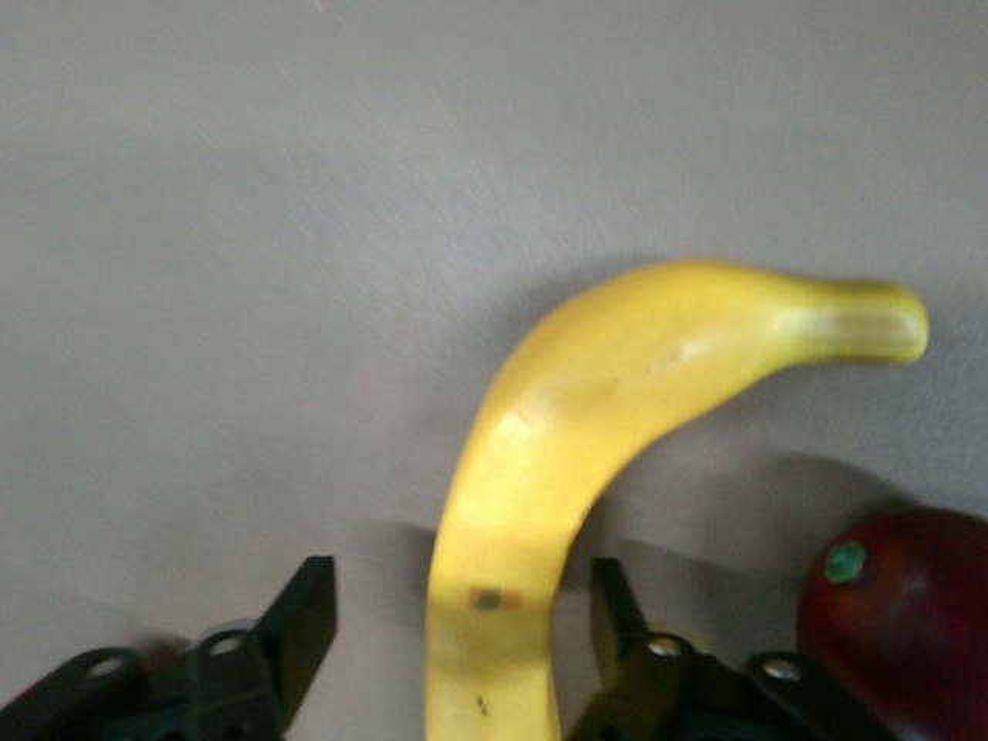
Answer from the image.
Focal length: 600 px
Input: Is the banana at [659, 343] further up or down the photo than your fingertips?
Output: up
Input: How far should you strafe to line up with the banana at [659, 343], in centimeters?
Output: right 5
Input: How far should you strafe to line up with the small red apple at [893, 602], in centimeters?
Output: right 9
